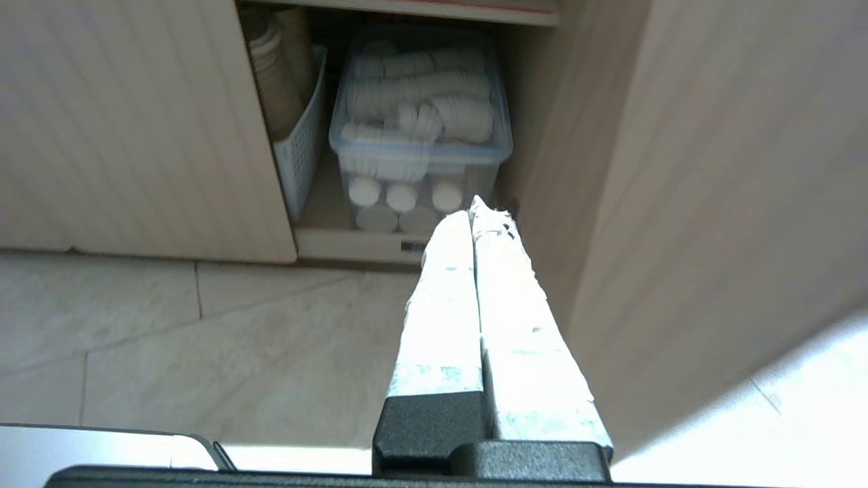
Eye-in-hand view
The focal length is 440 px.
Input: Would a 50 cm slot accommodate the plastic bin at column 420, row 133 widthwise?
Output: yes
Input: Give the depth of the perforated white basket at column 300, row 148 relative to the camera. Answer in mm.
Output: about 797 mm
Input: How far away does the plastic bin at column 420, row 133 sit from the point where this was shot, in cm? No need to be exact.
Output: about 78 cm
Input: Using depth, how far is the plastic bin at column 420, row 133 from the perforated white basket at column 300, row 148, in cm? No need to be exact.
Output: about 22 cm
